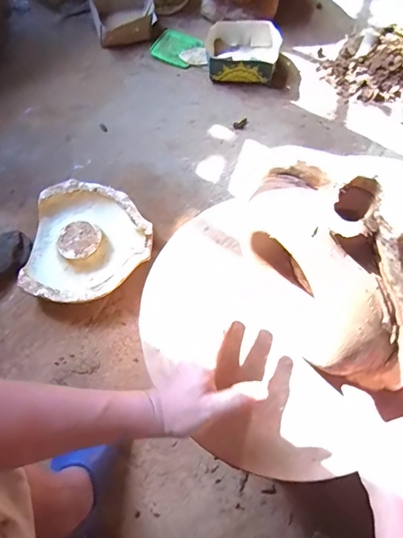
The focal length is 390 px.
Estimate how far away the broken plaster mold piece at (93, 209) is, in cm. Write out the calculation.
Endpoints: (31, 249), (152, 249)
Real span ≈ 27.5 cm
Span in the image = 152 - 31 = 121 px
Depth = focal length * real span / span in the image = 390 * 27.5 / 121 = 88.6 cm
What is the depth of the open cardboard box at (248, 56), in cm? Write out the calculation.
Endpoints: (205, 43), (282, 43)
Real span ≈ 23.2 cm
Span in the image = 282 - 205 = 77 px
Depth = focal length * real span / span in the image = 390 * 23.2 / 77 = 117.5 cm
